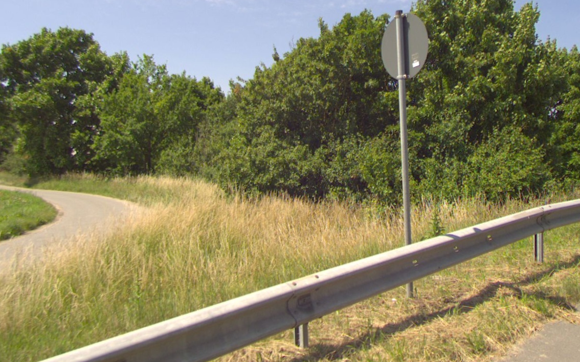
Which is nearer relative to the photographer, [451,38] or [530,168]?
[530,168]

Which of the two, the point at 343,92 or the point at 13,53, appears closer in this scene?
the point at 343,92

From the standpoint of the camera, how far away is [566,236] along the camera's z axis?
8.31 metres

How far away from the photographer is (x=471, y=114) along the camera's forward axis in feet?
56.3

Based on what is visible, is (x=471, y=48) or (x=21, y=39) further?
(x=21, y=39)

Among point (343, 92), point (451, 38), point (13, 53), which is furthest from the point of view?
point (13, 53)

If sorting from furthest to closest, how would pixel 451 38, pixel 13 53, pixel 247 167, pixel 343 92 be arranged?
pixel 13 53 > pixel 343 92 > pixel 451 38 > pixel 247 167

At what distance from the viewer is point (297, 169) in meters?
16.7

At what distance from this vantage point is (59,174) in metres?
38.5

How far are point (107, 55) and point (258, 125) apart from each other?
22.2 m

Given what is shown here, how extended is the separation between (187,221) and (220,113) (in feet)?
62.6

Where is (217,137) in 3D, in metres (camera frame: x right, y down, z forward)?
(-4.17, -2.42, 29.23)

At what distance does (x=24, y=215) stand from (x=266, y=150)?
29.1 feet

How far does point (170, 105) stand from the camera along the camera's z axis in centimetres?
3442

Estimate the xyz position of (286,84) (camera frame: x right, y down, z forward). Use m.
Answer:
(-0.11, -3.41, 18.35)

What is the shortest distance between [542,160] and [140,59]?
2606 cm

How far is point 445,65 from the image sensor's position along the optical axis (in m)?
17.6

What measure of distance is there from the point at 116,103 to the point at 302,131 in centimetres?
1569

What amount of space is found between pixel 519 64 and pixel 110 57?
3158cm

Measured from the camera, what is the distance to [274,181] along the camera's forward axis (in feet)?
54.3

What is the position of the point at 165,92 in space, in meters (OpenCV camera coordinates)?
(-9.09, -6.27, 36.88)

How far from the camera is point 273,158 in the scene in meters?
16.8

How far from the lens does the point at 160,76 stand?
3470 cm
